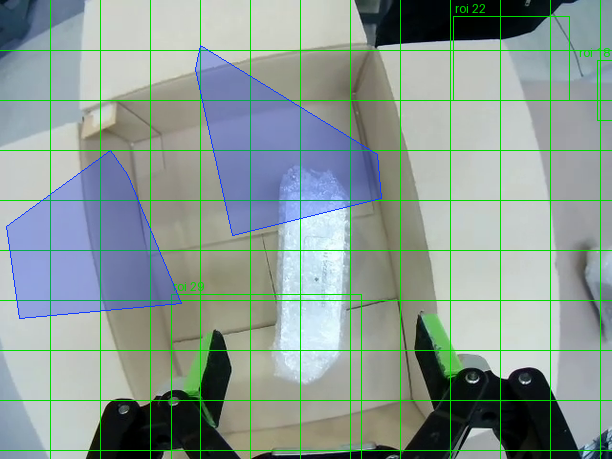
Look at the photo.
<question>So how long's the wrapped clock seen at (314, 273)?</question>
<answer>17.0 cm.</answer>
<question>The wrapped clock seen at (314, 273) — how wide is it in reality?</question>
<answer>5.6 cm.</answer>
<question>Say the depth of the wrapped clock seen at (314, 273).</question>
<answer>26.6 cm.</answer>
